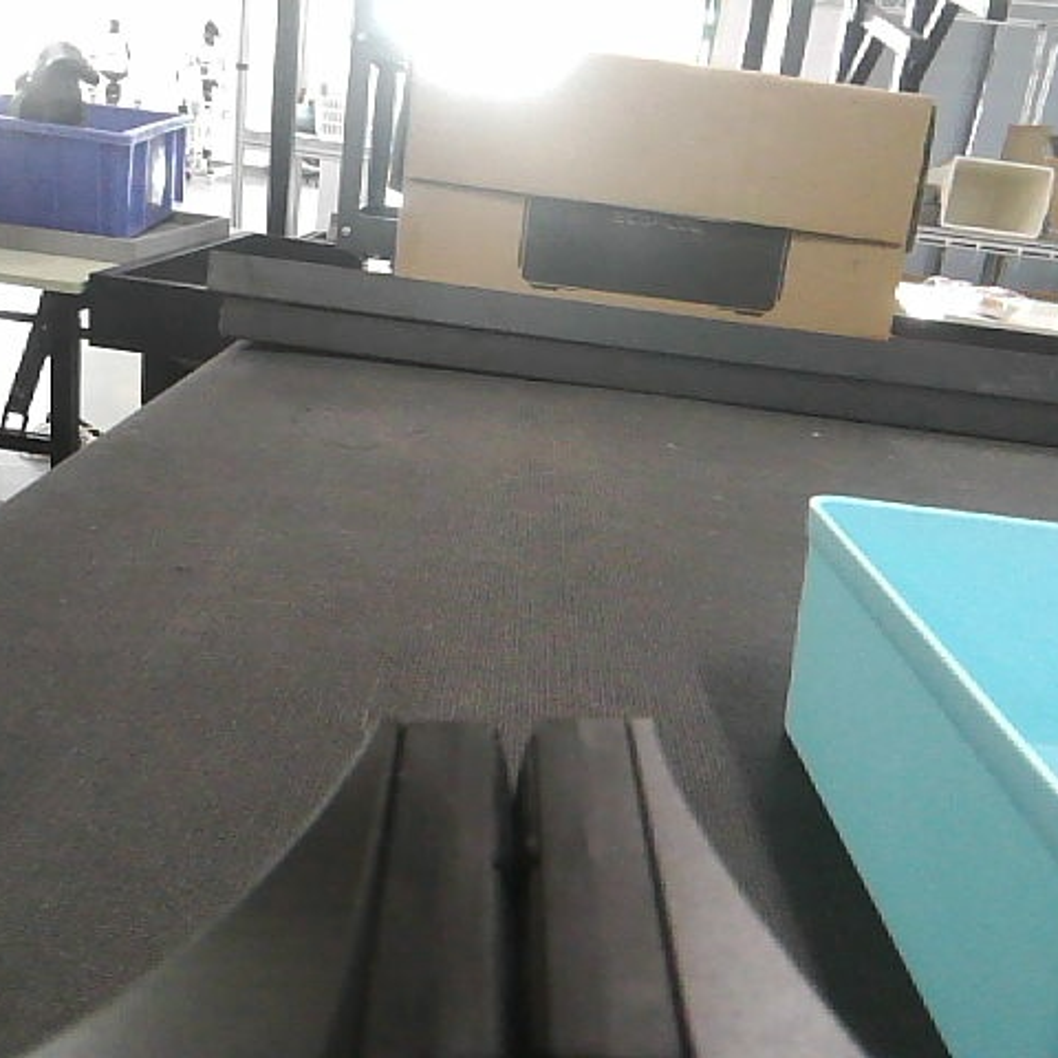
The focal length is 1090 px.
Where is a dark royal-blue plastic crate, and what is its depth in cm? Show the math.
Pixel: (45, 168)
Edges: (26, 225), (36, 122)
Size in the image = √((36 - 26)² + (225 - 122)²) = 103 px
Physical size ≈ 13.5 cm
Depth = focal length × physical size / size in the image = 1090 × 13.5 / 103 = 142.9 cm
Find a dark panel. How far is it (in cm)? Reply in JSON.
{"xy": [655, 254], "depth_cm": 96.8}
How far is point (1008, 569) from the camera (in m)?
0.44
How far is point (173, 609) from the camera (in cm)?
49.5
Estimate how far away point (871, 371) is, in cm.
96.9
